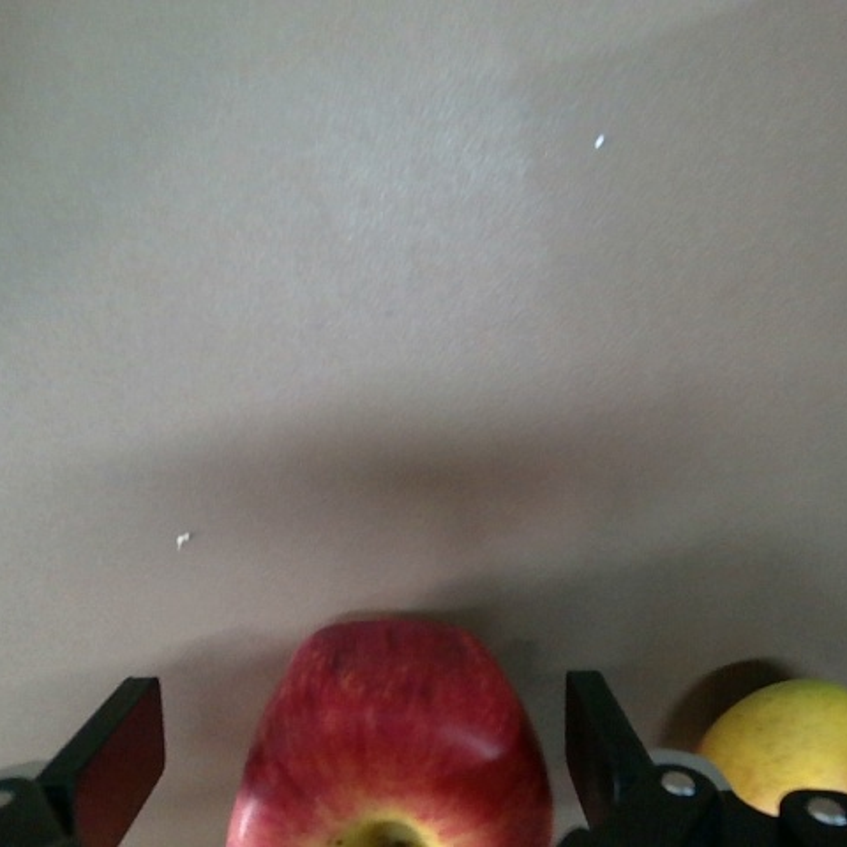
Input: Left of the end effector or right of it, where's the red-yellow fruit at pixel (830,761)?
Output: Right, no doubt.
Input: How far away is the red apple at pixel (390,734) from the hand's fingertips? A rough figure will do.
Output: Estimated at 4 centimetres.
